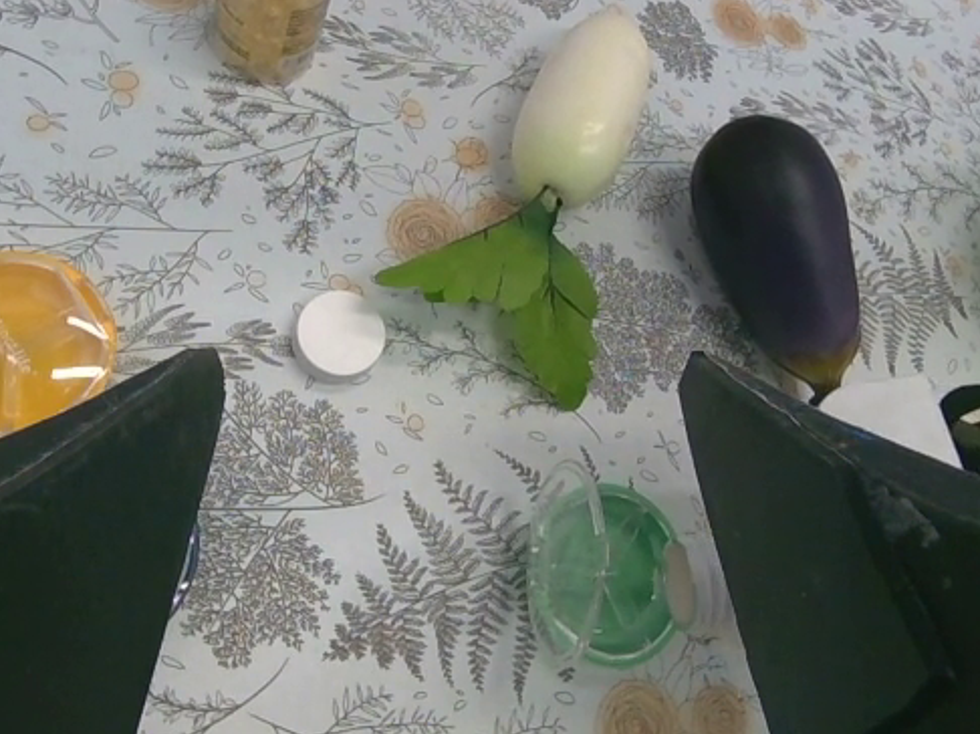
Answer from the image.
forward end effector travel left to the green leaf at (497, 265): 5.8 in
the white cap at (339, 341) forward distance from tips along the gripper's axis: 4.5 in
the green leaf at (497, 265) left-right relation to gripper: right
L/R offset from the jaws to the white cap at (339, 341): 2.0 in left
